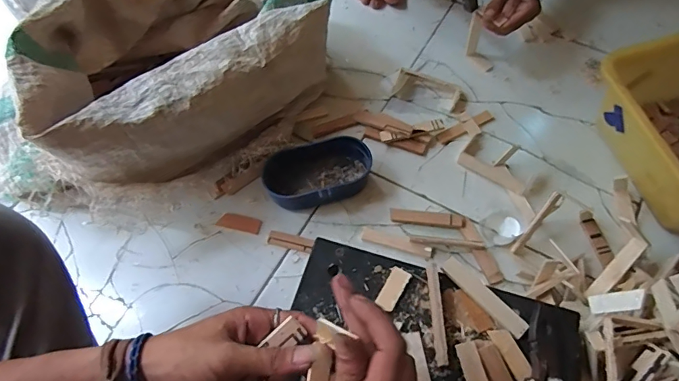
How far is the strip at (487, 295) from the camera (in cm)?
45.1
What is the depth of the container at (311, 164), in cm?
66.2
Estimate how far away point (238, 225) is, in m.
0.653
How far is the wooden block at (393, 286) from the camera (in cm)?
46.4
